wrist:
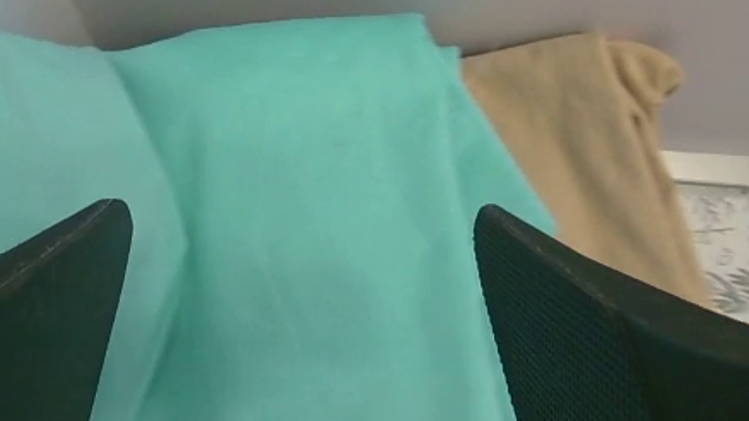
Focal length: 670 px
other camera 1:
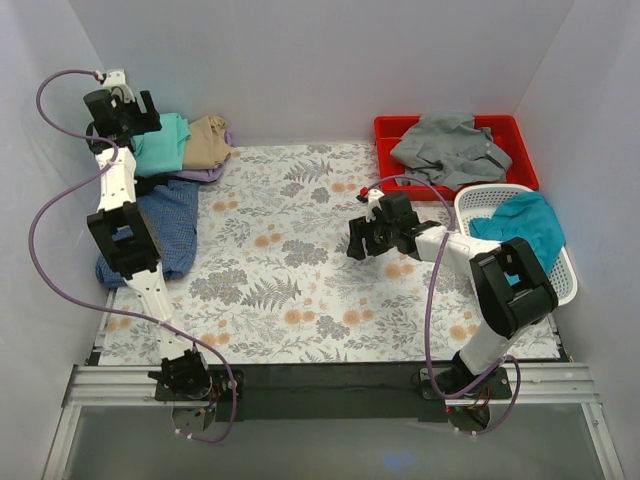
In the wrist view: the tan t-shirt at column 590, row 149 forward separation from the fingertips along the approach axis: 10.4 centimeters
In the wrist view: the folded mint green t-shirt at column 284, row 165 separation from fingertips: 9.3 centimeters
